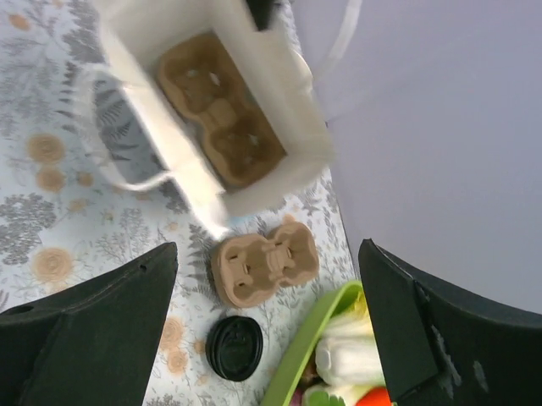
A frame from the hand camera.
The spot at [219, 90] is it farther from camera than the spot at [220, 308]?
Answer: no
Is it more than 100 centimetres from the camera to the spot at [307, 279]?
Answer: no
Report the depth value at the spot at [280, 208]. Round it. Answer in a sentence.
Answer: It's roughly 67 centimetres from the lens.
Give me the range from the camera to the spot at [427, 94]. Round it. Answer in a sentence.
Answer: Its depth is about 67 centimetres.
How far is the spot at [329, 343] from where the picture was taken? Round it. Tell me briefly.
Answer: Roughly 51 centimetres.
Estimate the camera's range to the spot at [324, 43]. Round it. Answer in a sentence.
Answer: That's 84 centimetres.
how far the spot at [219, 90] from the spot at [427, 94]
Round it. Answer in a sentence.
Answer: They're about 49 centimetres apart.
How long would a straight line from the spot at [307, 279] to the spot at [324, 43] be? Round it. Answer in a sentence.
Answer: I'd say 60 centimetres.
